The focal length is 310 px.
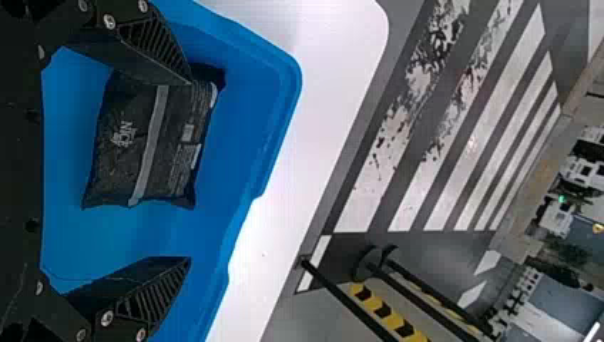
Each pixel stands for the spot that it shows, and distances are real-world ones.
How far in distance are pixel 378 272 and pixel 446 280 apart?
9.007 feet

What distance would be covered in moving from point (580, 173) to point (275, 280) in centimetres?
924.0

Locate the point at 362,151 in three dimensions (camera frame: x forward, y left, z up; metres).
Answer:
(1.819, -0.354, 0.107)

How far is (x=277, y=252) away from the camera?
0.437 meters

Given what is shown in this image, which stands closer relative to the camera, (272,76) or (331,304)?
(272,76)

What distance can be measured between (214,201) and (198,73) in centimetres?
11.3

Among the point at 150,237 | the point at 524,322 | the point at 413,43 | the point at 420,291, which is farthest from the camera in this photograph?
the point at 524,322

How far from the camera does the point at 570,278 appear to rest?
30.331 feet

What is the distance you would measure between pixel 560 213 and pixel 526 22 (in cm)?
662.5

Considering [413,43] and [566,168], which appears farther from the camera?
[566,168]

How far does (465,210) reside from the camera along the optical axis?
3704 millimetres

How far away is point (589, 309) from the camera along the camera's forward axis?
8999 millimetres

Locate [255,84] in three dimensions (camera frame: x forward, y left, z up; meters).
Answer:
(0.256, 0.039, 0.071)

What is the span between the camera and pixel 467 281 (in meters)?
5.581

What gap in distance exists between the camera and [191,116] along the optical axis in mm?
237

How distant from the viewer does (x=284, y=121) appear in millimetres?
252

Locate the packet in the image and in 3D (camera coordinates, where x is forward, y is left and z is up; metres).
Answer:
(150,143), at (0.231, 0.114, 0.020)

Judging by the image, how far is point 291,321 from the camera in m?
2.066
